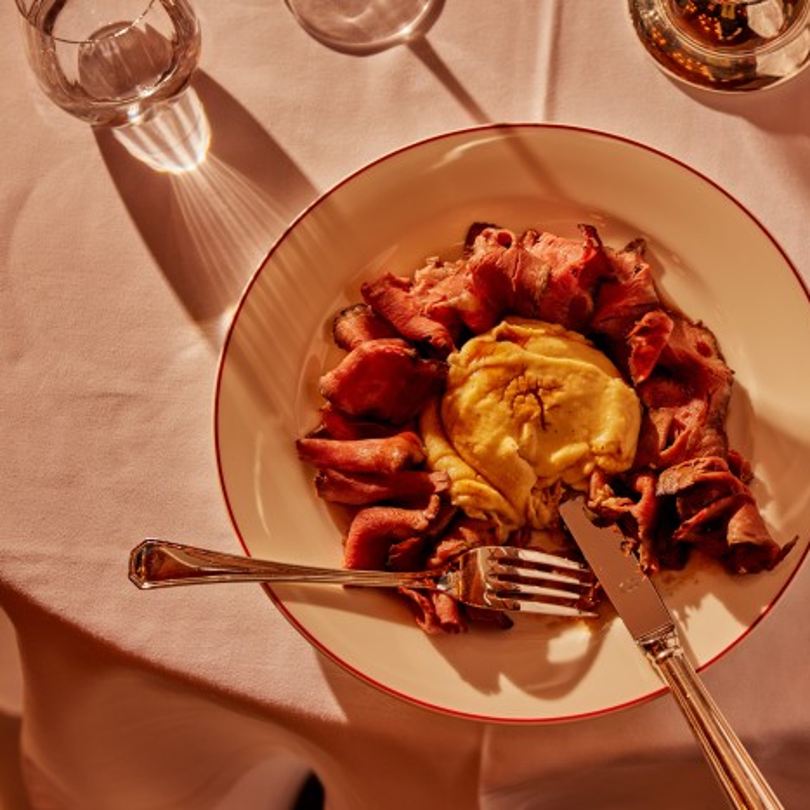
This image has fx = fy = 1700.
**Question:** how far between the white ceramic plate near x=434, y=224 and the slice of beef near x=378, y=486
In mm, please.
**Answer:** roughly 132 mm

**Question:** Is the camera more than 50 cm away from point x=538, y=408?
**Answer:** yep

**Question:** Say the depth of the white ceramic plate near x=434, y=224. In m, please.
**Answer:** Around 0.793 m.

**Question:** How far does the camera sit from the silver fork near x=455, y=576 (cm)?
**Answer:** 72.4 cm.

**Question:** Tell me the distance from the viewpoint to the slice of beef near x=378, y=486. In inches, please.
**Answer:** It's about 29.2 in away.

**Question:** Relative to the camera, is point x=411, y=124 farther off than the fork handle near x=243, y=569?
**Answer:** yep

